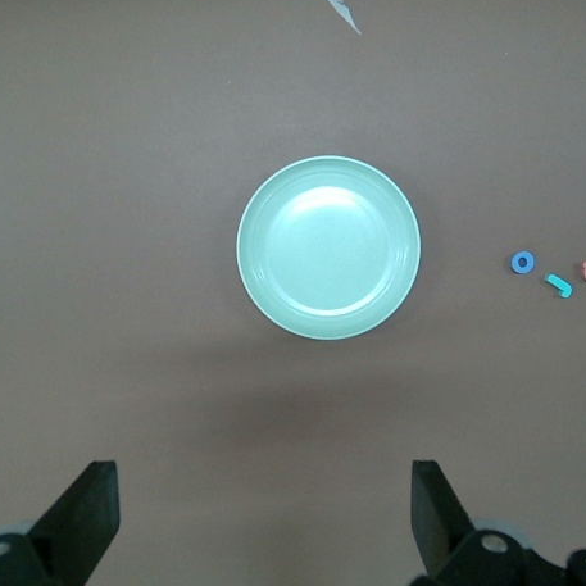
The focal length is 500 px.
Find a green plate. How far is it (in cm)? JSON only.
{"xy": [328, 246], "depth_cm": 55.6}
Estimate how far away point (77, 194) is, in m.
0.553
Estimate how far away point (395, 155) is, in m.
0.546
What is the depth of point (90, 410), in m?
0.583
